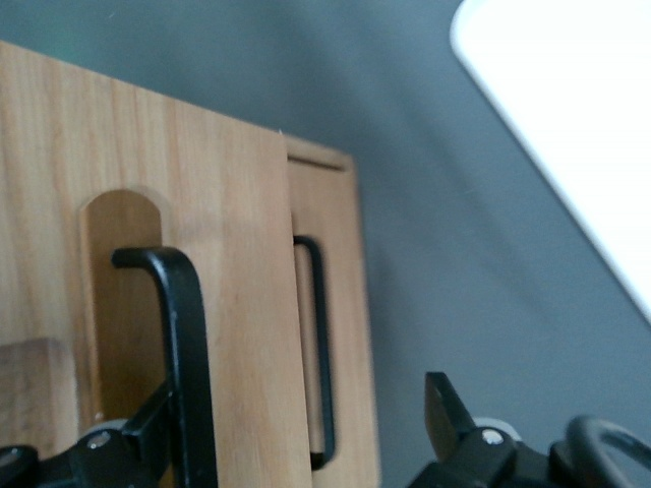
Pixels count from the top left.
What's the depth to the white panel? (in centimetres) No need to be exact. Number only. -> 29
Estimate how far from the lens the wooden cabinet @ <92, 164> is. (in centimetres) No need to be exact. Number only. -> 16
